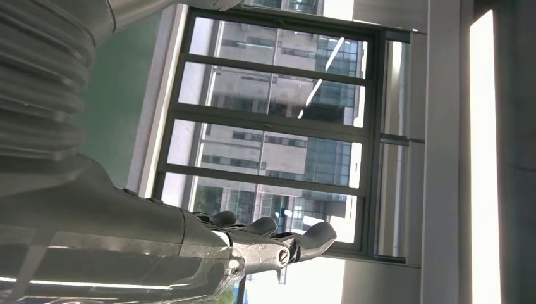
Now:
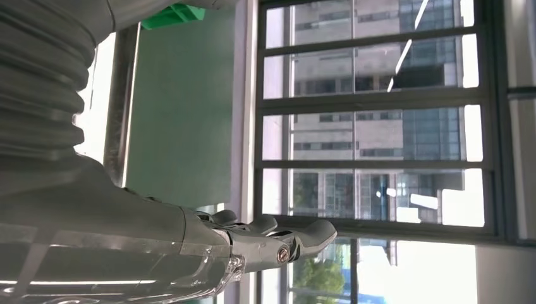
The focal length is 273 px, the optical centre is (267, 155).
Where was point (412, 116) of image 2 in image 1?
[315, 146]
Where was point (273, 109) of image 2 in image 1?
[186, 113]
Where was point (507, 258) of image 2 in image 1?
[367, 270]
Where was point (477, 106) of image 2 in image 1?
[360, 144]
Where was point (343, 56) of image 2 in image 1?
[263, 79]
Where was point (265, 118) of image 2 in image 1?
[176, 121]
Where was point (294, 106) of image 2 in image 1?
[208, 115]
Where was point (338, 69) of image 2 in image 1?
[257, 91]
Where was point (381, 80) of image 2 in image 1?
[293, 110]
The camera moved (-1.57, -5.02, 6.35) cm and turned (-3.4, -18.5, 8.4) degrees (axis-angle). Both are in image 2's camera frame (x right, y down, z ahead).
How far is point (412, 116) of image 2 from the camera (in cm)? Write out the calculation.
Match in image 1: (315, 146)
Lens distortion: small
Corrected for the turn = (315, 146) rotated by (3.4, 18.5, -8.4) degrees = (412, 113)
Parallax in y = 113 - 116 = -3 px, too small to triangulate
Estimated depth ~ 247.5 cm
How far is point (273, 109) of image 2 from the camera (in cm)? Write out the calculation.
Match in image 1: (186, 113)
Lens distortion: small
Corrected for the turn = (186, 113) rotated by (3.4, 18.5, -8.4) degrees = (270, 104)
Parallax in y = 104 - 109 = -5 px, too small to triangulate
Estimated depth ~ 277.5 cm
